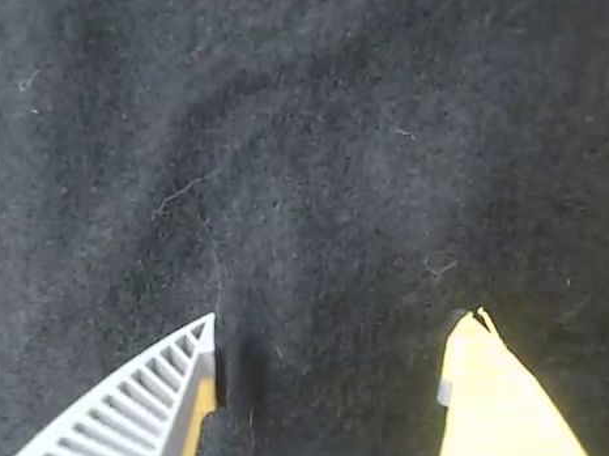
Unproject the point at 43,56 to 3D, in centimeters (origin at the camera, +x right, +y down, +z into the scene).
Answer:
(-6.1, -4.0, 13.6)

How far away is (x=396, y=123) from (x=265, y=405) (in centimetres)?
7.1

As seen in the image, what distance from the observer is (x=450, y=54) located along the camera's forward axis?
13.6 cm

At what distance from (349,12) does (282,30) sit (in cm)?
1.5

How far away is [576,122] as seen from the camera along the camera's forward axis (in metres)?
0.136

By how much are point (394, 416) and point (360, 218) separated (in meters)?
0.045

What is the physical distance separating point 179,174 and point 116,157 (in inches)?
0.60

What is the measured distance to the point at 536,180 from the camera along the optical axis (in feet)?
0.446

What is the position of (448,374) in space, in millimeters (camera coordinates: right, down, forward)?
(28, 29, 120)

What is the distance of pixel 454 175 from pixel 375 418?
0.057m

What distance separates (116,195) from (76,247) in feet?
0.052

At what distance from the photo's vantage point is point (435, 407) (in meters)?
0.136

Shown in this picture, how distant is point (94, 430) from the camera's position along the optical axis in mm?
89

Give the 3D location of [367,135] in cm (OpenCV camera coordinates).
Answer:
(1.4, -2.1, 13.6)

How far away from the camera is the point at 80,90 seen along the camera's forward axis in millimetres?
136

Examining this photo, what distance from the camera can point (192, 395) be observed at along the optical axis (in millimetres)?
103

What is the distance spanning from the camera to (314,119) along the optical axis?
136mm

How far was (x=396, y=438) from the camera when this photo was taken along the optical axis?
5.36 inches
